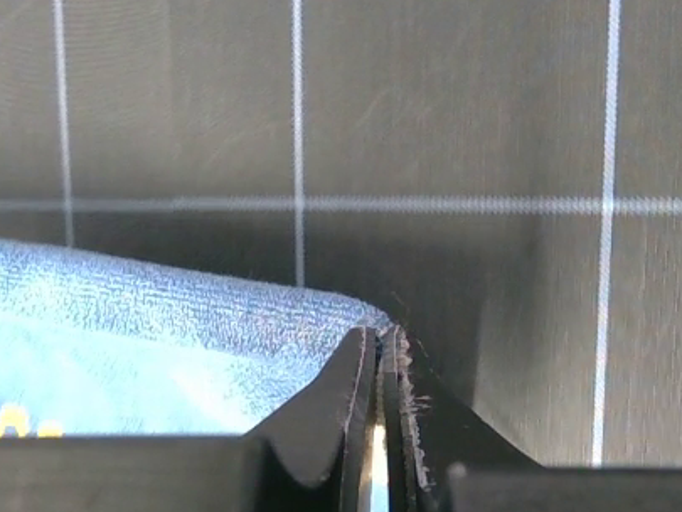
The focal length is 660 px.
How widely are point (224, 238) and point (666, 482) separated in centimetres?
22.8

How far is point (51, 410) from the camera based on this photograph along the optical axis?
0.209m

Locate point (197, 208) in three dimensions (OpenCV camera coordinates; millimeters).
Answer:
(-54, -18, 255)

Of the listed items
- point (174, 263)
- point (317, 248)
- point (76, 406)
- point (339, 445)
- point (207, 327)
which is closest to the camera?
point (339, 445)

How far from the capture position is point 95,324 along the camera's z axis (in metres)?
0.188

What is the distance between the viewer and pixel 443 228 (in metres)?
0.215

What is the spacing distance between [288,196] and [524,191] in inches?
3.29

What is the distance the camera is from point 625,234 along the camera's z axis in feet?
0.626

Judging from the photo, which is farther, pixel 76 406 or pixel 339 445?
pixel 76 406

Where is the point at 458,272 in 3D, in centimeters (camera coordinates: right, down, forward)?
(3.9, 0.5, 21.4)

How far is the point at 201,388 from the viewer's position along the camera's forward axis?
186mm

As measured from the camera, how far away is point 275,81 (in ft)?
0.776

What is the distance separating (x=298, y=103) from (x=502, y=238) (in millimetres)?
85

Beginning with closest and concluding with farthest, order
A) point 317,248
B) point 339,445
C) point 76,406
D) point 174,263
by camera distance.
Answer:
point 339,445 → point 76,406 → point 317,248 → point 174,263

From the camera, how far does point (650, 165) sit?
0.186 meters

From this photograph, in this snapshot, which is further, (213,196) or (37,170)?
(37,170)

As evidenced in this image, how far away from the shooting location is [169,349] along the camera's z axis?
7.22 inches

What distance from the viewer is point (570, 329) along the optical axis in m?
0.200

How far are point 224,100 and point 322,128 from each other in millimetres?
41

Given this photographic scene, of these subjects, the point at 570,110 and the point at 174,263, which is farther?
the point at 174,263

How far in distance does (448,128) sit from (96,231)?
15.3cm

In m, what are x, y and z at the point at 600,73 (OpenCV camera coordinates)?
(0.077, -0.054, 0.190)
